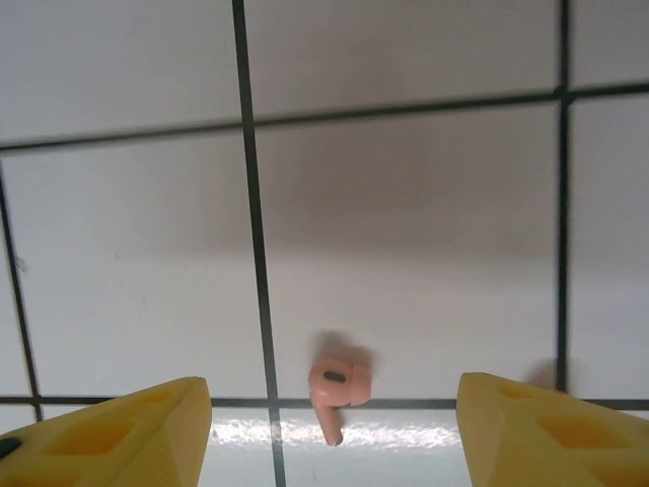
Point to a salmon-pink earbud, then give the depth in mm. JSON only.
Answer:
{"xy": [338, 391], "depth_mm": 130}

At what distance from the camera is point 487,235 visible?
129mm

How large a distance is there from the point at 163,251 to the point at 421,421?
0.362ft

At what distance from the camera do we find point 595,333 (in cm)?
12.9

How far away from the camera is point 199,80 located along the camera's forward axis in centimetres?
13.5

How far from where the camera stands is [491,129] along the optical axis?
0.124 metres

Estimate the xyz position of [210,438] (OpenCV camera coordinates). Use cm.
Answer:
(-4.4, 7.4, 15.3)

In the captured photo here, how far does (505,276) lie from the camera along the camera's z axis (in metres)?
0.130

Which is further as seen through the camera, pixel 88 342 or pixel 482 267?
pixel 88 342

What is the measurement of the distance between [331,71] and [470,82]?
1.72 inches

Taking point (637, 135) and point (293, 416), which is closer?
point (637, 135)

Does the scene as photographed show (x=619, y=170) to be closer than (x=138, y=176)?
Yes

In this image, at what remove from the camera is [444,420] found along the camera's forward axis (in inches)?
5.50

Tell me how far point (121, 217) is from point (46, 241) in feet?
0.110

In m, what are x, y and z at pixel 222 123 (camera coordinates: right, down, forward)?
(-0.035, -0.042, 0.136)

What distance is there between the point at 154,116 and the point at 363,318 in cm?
10.1

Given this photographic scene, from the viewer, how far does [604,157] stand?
121mm

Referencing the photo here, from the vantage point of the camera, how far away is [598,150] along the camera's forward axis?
121 millimetres
